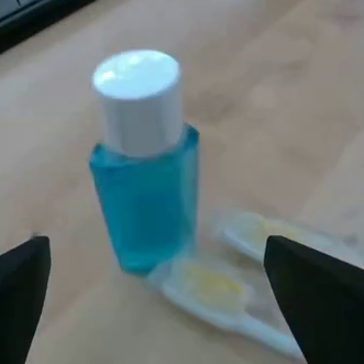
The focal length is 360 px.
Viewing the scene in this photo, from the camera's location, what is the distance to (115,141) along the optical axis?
0.09 meters

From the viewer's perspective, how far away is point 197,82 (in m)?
0.23

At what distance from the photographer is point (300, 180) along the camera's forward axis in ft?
0.60

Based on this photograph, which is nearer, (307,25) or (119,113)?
(119,113)

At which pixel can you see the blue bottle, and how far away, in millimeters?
[144,166], 97 millimeters

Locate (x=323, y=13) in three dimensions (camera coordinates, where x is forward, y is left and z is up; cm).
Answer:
(29.1, -10.6, 12.8)

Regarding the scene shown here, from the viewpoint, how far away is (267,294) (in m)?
0.14

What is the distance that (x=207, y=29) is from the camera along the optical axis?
28.2 centimetres

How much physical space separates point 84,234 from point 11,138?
8.9 cm

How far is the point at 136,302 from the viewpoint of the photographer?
5.52 inches

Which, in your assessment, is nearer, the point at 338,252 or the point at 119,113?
the point at 119,113

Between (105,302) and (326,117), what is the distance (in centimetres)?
15.5

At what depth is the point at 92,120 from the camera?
0.21 m

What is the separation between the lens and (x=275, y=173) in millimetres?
185

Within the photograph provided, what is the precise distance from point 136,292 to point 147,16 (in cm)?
24.3

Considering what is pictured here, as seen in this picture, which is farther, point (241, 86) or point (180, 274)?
point (241, 86)

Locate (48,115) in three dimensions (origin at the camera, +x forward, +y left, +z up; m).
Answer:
(0.217, 0.085, 0.043)

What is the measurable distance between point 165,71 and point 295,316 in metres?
0.07

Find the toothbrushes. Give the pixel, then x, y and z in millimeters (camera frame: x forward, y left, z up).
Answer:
[231, 287], at (144, -19, -41)
